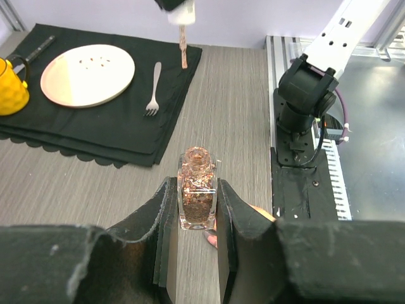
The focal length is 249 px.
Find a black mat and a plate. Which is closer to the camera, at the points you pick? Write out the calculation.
Black mat: pixel (127, 130), depth ≈ 49.0 cm
Plate: pixel (88, 75), depth ≈ 57.2 cm
Depths: 49.0 < 57.2
Closer: black mat
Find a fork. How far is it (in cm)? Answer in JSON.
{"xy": [153, 92], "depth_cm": 54.6}
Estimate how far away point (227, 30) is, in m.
0.684
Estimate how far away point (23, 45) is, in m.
0.635
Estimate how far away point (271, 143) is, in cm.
48.6
